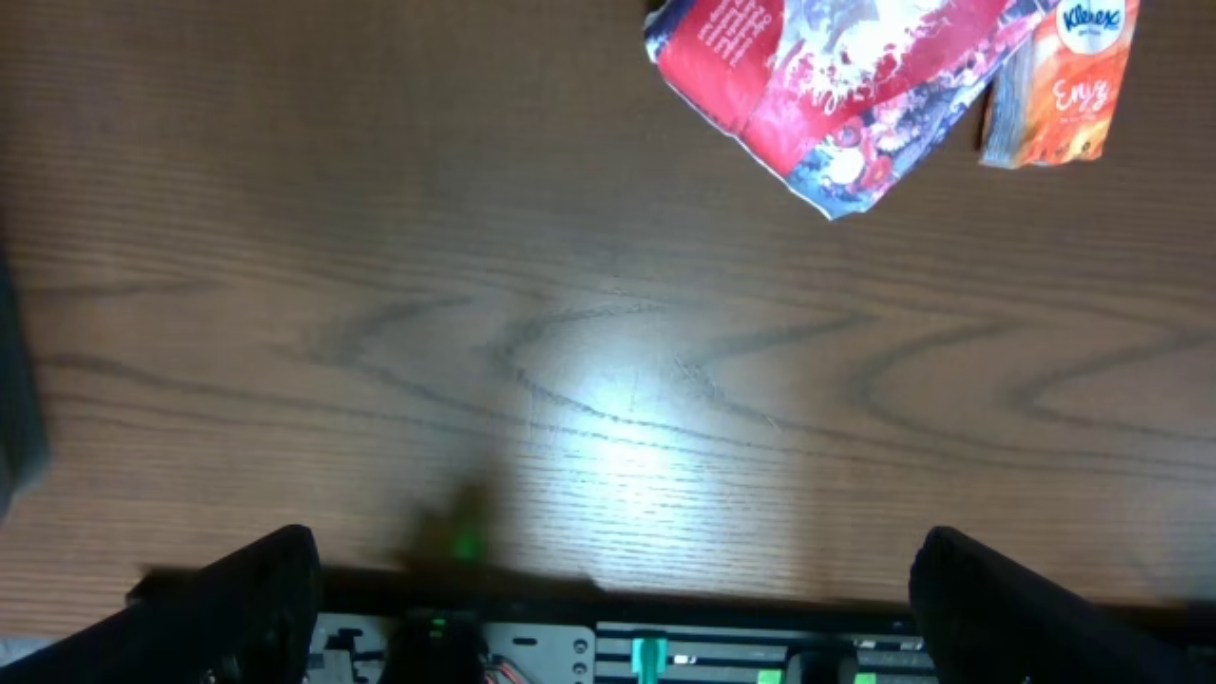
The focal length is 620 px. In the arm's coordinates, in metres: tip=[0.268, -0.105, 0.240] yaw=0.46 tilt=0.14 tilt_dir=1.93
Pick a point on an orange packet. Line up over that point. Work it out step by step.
Orange packet: at (1057, 82)
Where the gripper would land: (605, 259)
Offset right in the picture ≈ 0.197 m
Offset up in the picture ≈ 0.087 m
Picture right, in the arm's axes = (cos(yaw), sin(yaw)) = (cos(0.46), sin(0.46)) = (0.896, 0.444)
Picture up, in the arm's axes = (-sin(yaw), cos(yaw)) = (-0.444, 0.896)
Move = offset right × picture right + offset up × picture up = 0.197 × (0.896, 0.444) + 0.087 × (-0.444, 0.896) = (0.138, 0.165) m
New position = tip + move = (0.268, -0.105) + (0.138, 0.165) = (0.406, 0.060) m
Length of the move = √(0.138² + 0.165²) = 0.215 m
Lined up to begin with (within 0.02 m)? 0.215 ≥ 0.02, so no
